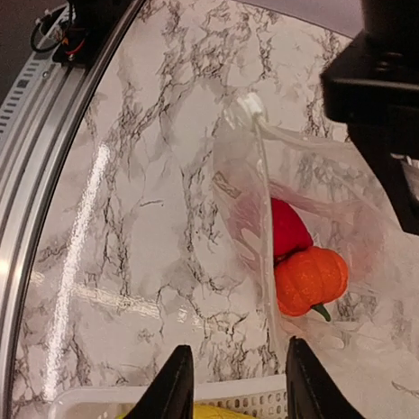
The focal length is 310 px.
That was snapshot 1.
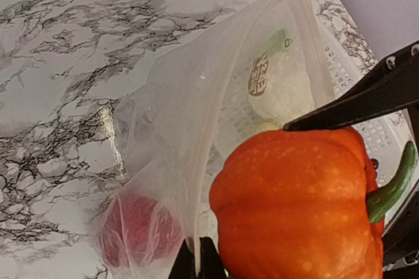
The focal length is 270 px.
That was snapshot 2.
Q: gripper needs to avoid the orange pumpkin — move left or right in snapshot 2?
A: left
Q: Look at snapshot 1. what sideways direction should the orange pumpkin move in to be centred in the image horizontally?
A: left
